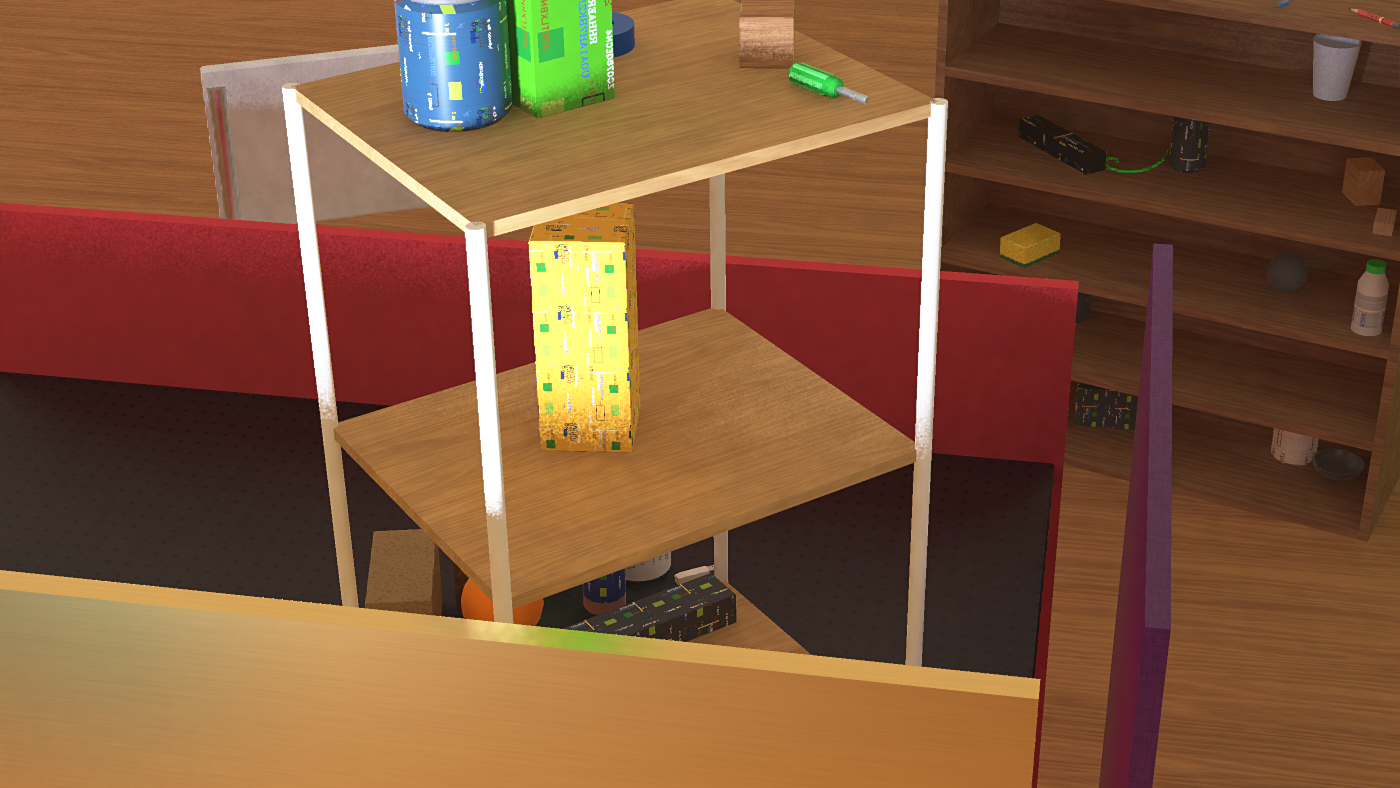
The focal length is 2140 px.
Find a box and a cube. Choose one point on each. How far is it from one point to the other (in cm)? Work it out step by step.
Box: pixel (586, 330), depth ≈ 175.3 cm
Cube: pixel (767, 33), depth ≈ 170.6 cm
Offset in the image plane ≈ 27.8 cm
Depth offset = 175.3 - 170.6 = 4.7 cm
Distance = √(offset in the image plane² + depth offset²) = √(27.8² + 4.7²) = 28.2 cm
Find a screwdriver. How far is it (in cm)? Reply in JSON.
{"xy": [822, 82], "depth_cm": 165.8}
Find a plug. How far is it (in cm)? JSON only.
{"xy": [693, 574], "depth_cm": 220.5}
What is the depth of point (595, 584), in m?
2.143
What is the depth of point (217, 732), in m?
1.419
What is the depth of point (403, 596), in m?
2.044
